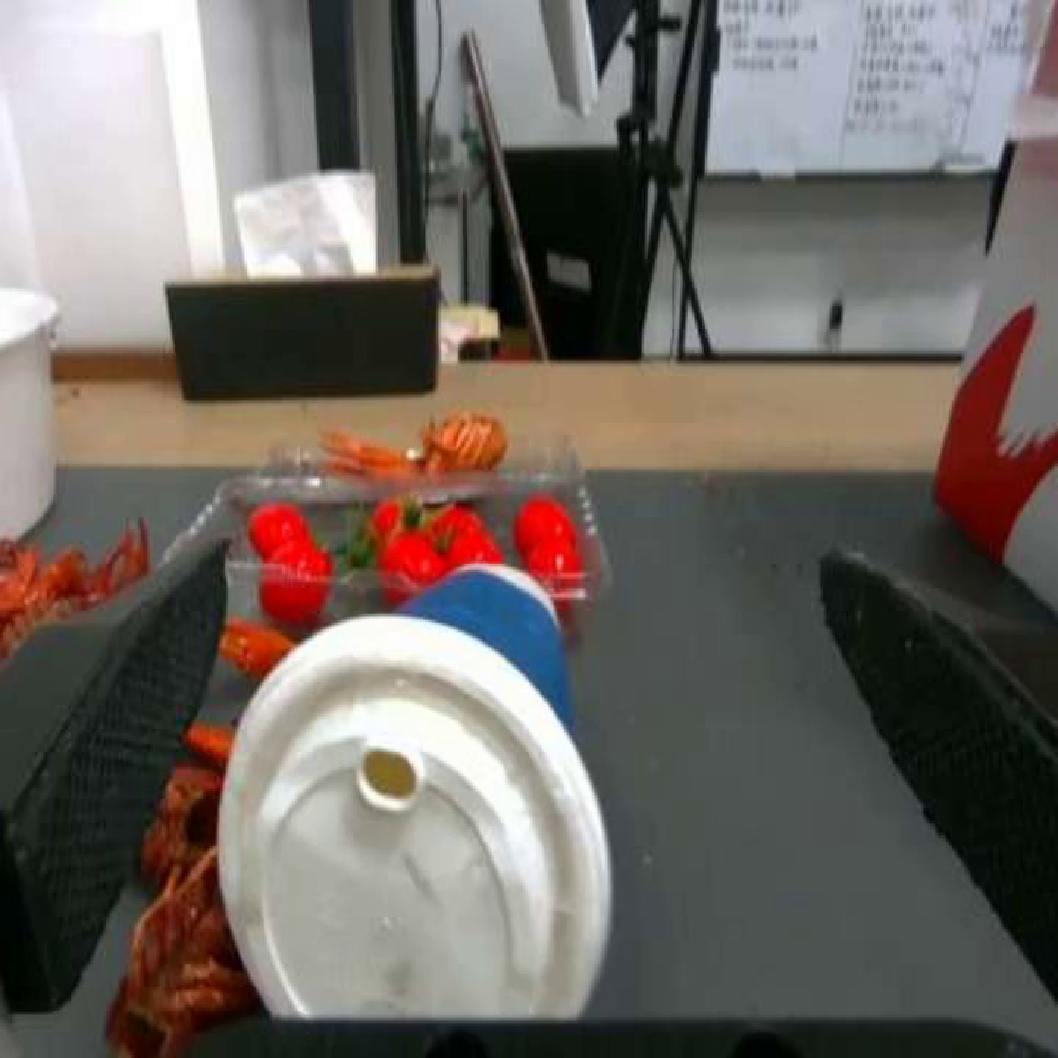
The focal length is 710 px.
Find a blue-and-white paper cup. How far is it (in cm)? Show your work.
Location: (416, 825)
Edges: (222, 792), (594, 792)
Span in pixels = 594 - 222 = 372 px
Physical span ≈ 8.1 cm
Depth = focal length × physical span / span in pixels = 710 × 8.1 / 372 = 15.5 cm
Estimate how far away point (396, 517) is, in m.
0.35
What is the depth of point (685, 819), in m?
0.24
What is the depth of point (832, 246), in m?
2.55
